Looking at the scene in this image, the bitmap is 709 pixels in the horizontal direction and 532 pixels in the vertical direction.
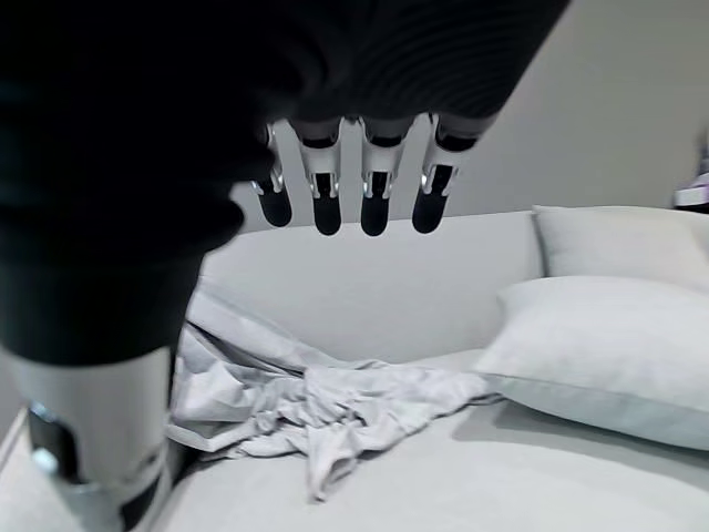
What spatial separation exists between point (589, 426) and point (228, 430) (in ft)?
1.529

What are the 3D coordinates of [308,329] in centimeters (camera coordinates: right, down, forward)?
(-6.1, 9.7, 72.8)

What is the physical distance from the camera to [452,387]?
1.711ft

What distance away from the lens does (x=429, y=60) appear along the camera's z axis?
0.068 m

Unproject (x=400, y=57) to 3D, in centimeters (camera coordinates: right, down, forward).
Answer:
(1.2, -4.3, 6.6)

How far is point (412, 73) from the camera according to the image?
70mm

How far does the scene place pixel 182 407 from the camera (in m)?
0.454

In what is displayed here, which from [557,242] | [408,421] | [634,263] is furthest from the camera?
[557,242]

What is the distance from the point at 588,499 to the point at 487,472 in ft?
0.297

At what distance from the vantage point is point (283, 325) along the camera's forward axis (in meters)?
0.722

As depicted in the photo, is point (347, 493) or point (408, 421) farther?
point (408, 421)

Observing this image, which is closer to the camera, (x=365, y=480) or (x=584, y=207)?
(x=365, y=480)

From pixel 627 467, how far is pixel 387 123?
44.5cm

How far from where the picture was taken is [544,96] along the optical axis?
2.632 feet

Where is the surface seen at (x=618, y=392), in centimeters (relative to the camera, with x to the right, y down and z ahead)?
(29.4, 11.5, 36.7)

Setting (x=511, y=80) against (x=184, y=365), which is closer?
(x=511, y=80)

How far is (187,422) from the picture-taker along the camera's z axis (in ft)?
1.512

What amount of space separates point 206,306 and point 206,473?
0.247 m

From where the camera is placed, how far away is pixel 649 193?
2.922 feet

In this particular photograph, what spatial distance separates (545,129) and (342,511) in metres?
0.891

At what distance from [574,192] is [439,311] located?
1.539 ft

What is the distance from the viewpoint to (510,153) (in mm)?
824

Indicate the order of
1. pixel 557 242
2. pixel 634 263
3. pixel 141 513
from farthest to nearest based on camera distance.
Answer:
pixel 557 242
pixel 634 263
pixel 141 513
